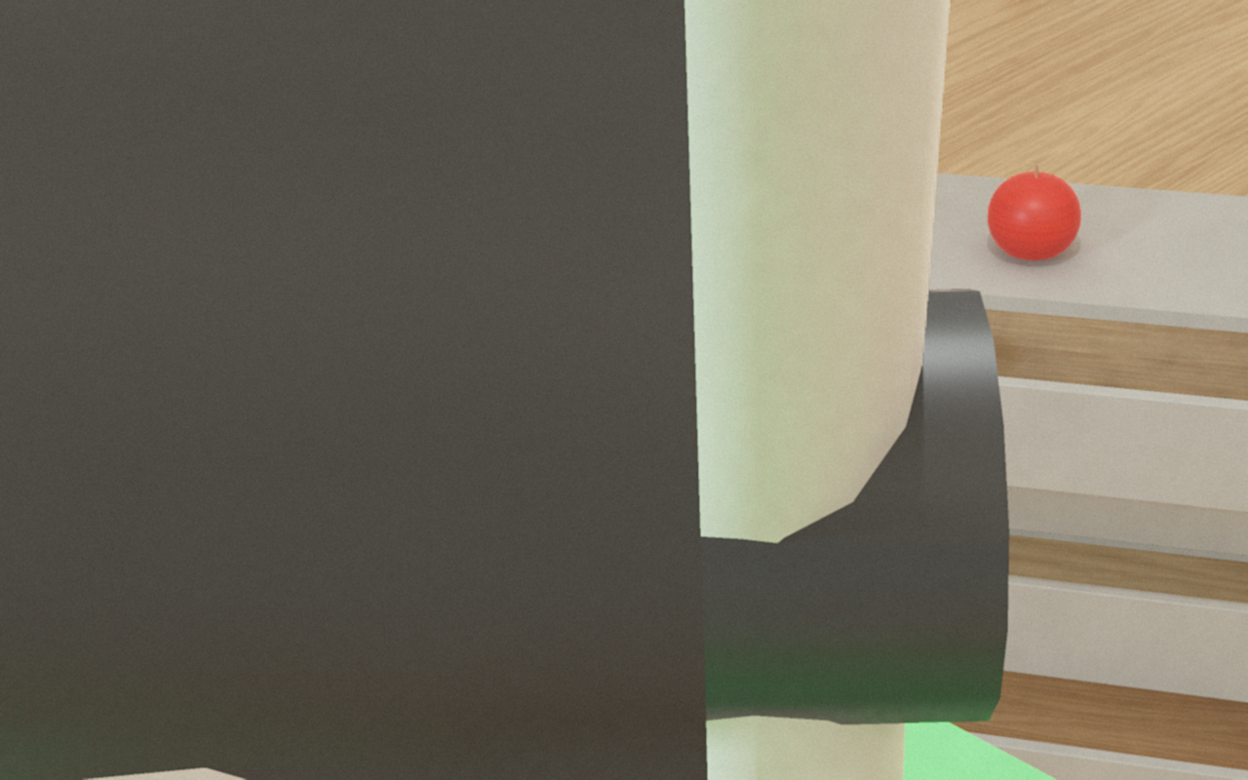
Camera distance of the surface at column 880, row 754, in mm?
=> ~418 millimetres.
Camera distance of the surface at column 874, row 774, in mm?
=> ~419 millimetres.
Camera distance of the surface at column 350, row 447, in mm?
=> ~139 millimetres.
